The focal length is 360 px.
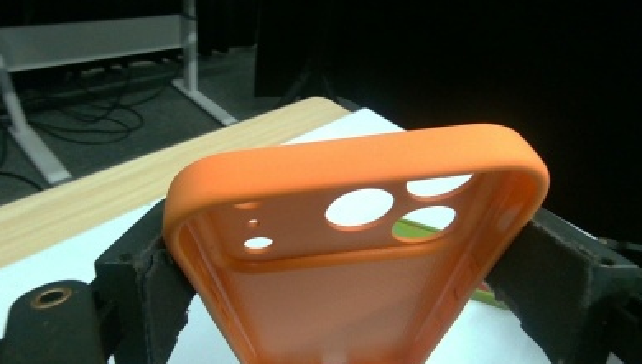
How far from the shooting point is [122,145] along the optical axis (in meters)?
1.400

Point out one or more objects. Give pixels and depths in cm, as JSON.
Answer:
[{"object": "orange case", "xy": [349, 262], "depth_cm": 8.9}]

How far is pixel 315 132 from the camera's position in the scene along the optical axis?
0.525 m

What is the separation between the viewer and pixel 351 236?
3.33 inches

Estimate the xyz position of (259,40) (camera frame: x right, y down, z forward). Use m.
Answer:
(-0.263, -0.600, 1.510)

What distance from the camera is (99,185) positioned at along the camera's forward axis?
391mm

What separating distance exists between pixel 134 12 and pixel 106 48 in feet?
0.700

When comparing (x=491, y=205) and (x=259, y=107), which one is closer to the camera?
(x=491, y=205)

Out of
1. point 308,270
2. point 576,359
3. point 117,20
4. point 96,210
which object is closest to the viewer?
point 576,359

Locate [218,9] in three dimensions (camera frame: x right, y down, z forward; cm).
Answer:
(-61.0, -102.3, 209.6)

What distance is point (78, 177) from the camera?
1.224m

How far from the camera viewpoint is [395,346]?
160 mm

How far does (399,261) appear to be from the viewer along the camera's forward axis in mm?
91

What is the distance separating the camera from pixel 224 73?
206.3 cm

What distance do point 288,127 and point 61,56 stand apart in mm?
1311

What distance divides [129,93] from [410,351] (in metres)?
1.883

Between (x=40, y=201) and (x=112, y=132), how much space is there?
1.257 meters

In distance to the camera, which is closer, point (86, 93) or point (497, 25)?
point (497, 25)
